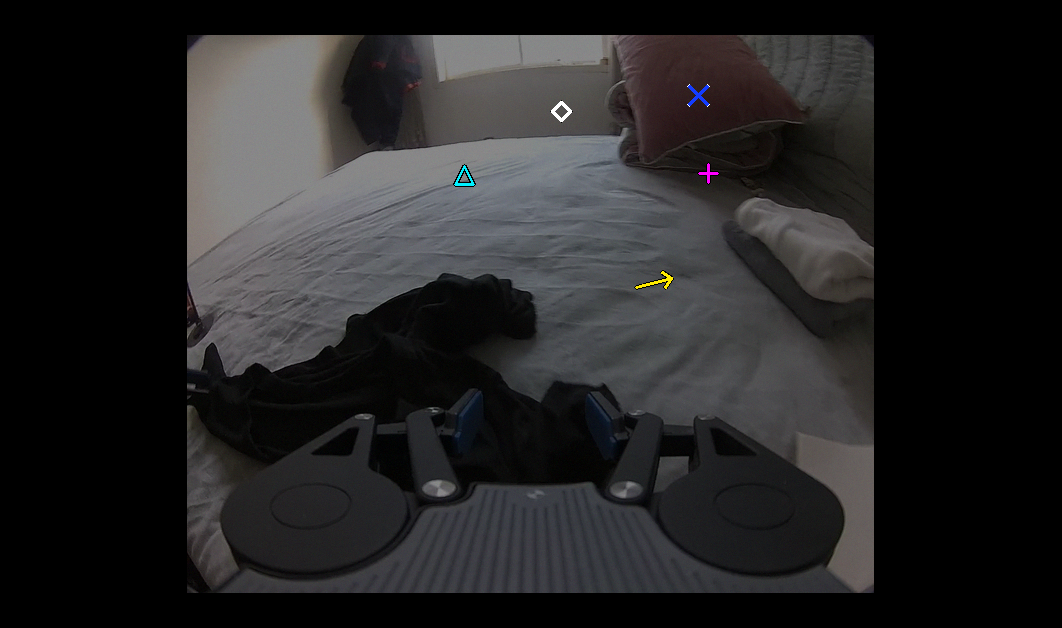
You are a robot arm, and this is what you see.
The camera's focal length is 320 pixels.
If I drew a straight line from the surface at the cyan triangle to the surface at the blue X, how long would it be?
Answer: 62.3 cm
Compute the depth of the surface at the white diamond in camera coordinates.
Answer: 202.5 cm
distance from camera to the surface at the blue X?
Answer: 46.9 cm
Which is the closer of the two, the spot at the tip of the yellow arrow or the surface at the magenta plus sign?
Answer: the spot at the tip of the yellow arrow
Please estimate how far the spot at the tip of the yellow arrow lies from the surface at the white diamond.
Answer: 227.4 cm
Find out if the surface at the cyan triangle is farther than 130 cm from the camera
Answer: nope
